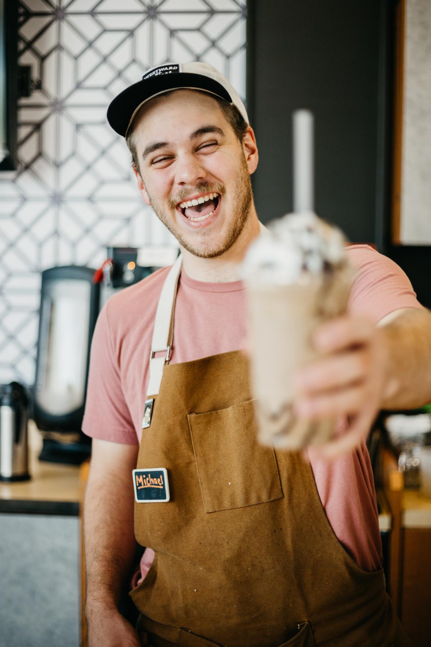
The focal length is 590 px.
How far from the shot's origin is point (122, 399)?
4.50ft

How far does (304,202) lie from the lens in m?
2.20

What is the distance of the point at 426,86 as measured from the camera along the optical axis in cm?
202

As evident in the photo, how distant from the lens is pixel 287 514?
3.55ft

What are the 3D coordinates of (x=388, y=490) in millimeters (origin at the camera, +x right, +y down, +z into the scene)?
(528, 511, 1794)

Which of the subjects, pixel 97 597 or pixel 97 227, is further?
pixel 97 227

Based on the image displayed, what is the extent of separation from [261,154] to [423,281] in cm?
82

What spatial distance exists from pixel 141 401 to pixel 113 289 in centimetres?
84

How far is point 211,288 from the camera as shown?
1.28 meters

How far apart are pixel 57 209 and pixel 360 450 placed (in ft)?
6.11

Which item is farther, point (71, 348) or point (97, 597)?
point (71, 348)

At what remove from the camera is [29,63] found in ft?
8.20

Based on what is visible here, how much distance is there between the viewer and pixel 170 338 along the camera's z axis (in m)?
1.26

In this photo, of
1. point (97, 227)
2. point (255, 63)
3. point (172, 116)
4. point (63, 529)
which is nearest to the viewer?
point (172, 116)

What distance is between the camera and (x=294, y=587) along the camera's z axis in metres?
1.07

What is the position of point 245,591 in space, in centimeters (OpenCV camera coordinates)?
(6, 50, 109)

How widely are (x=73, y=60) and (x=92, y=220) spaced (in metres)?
0.68

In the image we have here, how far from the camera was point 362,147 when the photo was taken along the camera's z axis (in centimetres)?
219

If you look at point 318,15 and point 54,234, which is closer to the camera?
point 318,15

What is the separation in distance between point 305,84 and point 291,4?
0.94ft

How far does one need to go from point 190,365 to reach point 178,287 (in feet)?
0.89

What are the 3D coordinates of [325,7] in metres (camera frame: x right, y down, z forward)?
(0.40, -1.15, 2.13)

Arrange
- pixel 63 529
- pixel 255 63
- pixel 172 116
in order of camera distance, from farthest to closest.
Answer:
1. pixel 255 63
2. pixel 63 529
3. pixel 172 116
